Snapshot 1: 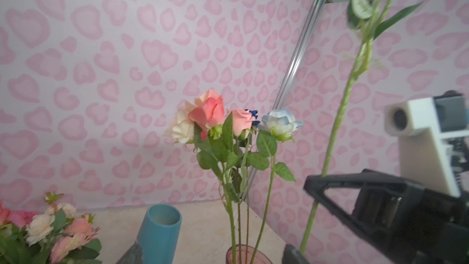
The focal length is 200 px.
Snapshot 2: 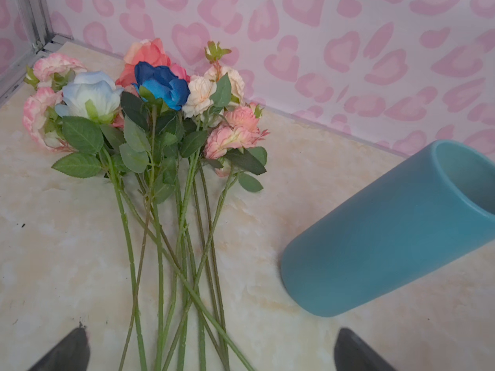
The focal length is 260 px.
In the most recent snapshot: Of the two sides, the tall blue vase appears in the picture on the right.
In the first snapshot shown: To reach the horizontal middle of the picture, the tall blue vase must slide right.
